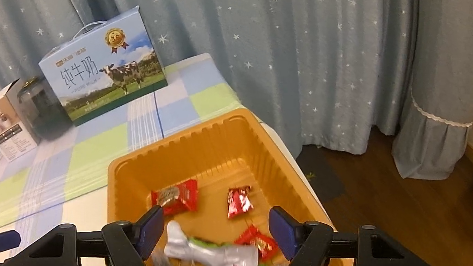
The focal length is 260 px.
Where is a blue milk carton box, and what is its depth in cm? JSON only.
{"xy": [104, 81], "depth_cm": 55.4}
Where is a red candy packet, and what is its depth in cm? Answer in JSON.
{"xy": [180, 195], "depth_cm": 31.7}
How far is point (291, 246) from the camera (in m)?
0.10
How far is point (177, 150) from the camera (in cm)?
35.3
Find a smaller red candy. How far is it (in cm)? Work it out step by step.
Position in the image: (239, 202)
Opposite edges: (227, 203), (249, 200)
Apparent size = √((249 − 227)² + (203 − 200)²) = 22 px
Real size ≈ 2.7 cm
Distance = focal length × real size ÷ apparent size = 260 × 2.7 ÷ 22 = 31.9 cm
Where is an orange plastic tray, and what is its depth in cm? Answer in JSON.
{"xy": [135, 166], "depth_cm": 34.7}
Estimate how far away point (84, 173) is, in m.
0.45
